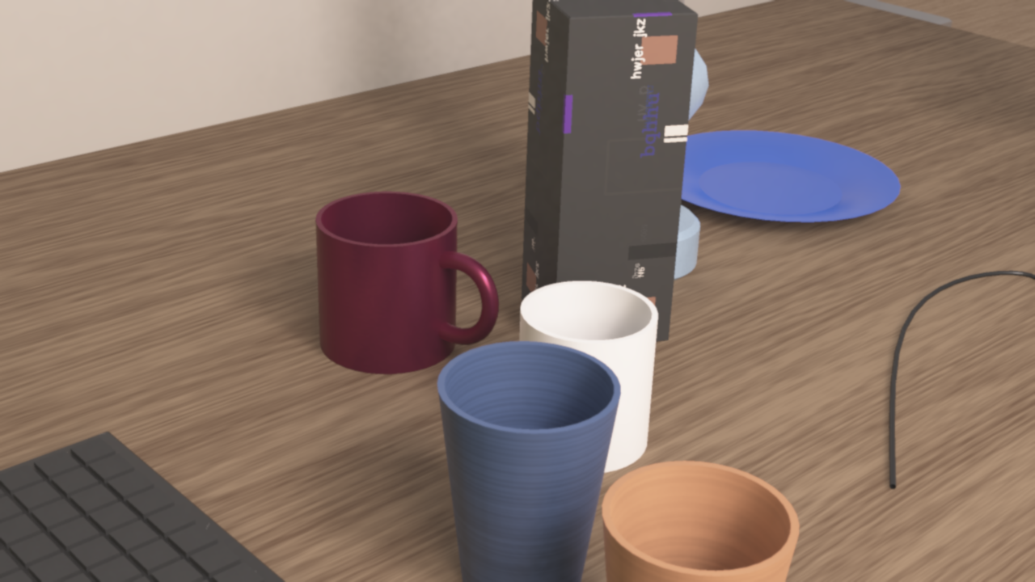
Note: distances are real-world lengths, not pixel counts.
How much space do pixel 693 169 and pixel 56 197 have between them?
48.7 centimetres

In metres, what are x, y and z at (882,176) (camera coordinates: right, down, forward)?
(0.284, -0.089, 1.065)

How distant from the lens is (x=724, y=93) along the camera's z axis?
1291mm

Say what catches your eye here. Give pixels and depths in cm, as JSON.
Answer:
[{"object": "plate", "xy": [783, 177], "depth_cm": 108.6}, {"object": "cup", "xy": [525, 473], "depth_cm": 56.1}]

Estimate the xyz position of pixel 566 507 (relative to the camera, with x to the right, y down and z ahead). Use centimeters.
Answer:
(2.1, 9.1, 57.6)

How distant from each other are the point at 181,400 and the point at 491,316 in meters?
0.178

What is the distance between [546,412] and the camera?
62.7 centimetres

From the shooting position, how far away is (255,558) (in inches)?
24.02

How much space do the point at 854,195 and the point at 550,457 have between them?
56.4 centimetres

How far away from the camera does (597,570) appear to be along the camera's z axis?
63.3cm

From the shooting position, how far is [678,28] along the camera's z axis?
75.0 centimetres

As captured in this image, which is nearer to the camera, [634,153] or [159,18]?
[634,153]

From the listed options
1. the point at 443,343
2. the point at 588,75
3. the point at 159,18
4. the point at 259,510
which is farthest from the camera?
the point at 159,18

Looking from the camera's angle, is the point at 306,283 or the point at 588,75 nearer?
the point at 588,75

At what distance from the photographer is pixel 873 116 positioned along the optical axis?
124.2 centimetres

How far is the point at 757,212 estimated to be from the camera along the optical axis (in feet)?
3.277

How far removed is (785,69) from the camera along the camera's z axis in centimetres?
136.6

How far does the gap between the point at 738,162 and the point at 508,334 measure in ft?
1.165
